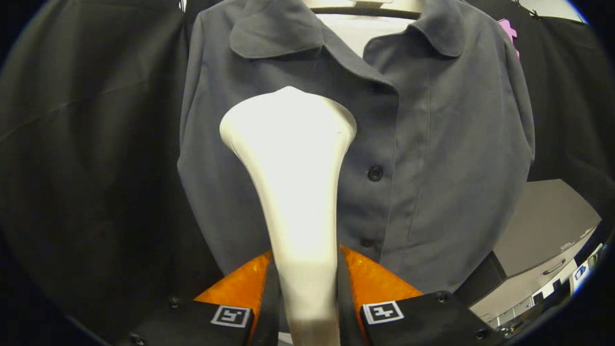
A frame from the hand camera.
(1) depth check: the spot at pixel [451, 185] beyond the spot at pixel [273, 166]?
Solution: Yes.
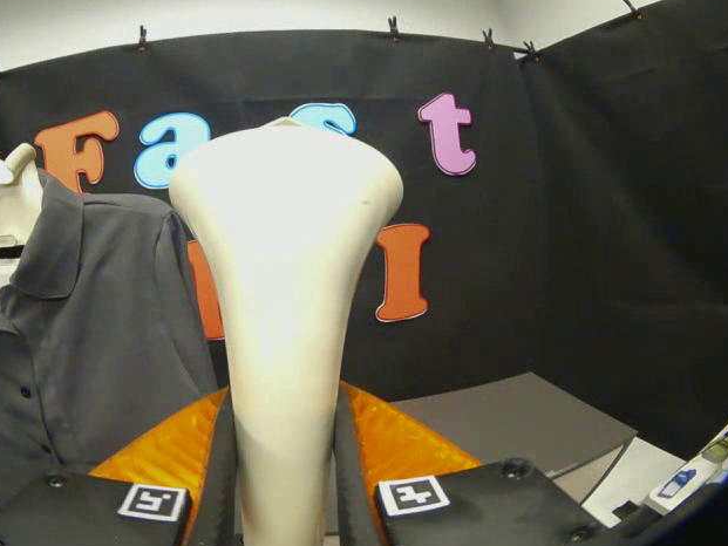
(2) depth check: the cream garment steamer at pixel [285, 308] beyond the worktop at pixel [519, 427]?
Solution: No.
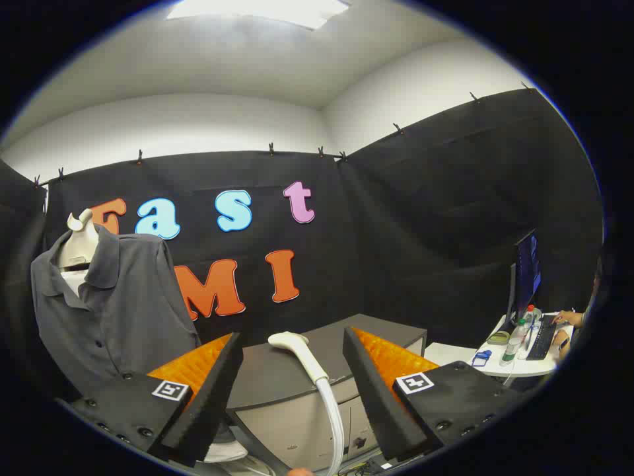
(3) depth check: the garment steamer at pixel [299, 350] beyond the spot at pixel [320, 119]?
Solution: No.
